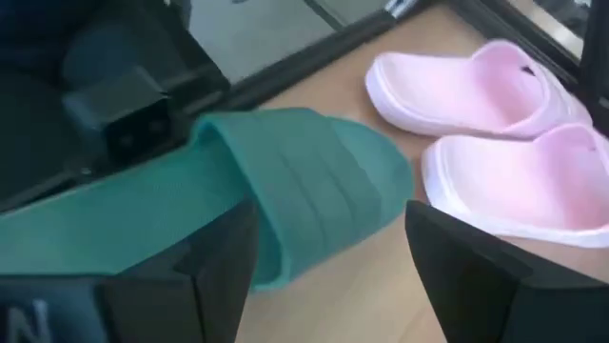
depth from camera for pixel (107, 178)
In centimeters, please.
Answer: 18.3 cm
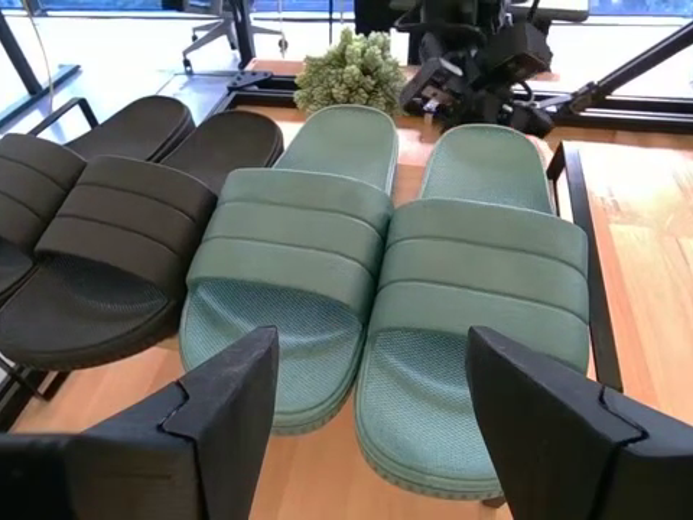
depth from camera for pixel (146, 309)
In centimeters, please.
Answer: 25.2 cm
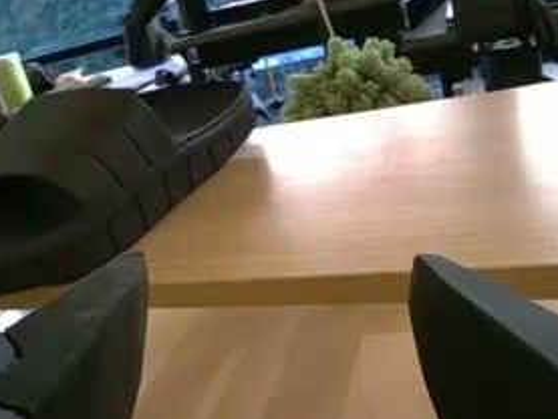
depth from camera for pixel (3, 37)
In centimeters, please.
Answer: 344.5 cm
